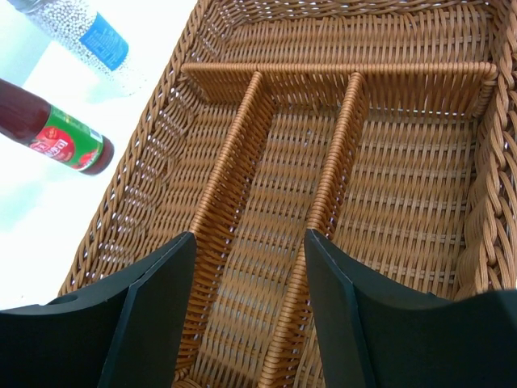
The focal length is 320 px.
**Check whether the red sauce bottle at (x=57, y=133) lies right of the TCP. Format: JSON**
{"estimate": false}

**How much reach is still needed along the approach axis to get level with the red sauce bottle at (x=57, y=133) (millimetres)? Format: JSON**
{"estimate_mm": 186}

